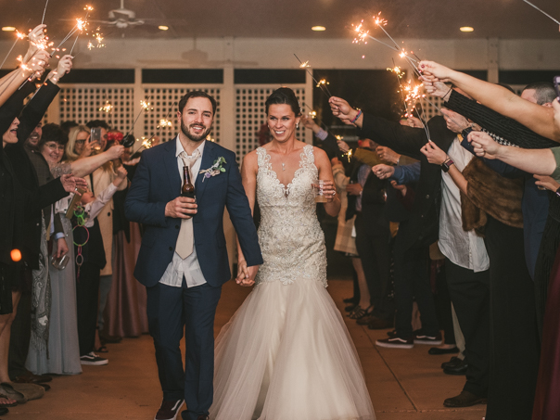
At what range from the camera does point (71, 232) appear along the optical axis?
15.1 feet

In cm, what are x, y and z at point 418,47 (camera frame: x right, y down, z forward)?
(204, -239, 1009)

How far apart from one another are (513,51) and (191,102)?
26.4ft

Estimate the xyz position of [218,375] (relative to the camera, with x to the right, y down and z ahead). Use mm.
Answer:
(-333, 896, 3655)

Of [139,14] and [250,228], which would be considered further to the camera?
[139,14]

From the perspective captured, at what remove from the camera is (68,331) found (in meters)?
4.47

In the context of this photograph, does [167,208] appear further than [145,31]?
No

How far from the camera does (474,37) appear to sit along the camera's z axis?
33.3 ft

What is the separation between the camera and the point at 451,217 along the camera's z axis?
4.30 meters

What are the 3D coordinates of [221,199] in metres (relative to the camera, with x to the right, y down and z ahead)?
(-0.31, -0.05, 3.55)

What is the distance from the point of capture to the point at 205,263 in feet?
11.2

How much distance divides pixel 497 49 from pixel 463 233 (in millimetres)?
6919

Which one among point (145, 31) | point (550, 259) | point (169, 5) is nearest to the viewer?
point (550, 259)

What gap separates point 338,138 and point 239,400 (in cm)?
380

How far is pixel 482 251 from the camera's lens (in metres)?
4.12

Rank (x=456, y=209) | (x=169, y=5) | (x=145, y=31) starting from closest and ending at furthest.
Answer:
(x=456, y=209), (x=169, y=5), (x=145, y=31)

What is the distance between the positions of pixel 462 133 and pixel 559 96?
1.02 metres

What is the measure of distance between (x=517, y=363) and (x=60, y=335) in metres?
2.85

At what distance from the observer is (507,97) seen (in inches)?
103

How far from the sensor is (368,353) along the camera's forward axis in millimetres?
5391

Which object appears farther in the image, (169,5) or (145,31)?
(145,31)

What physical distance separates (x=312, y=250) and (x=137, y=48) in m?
7.38

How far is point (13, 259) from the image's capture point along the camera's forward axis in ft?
10.3
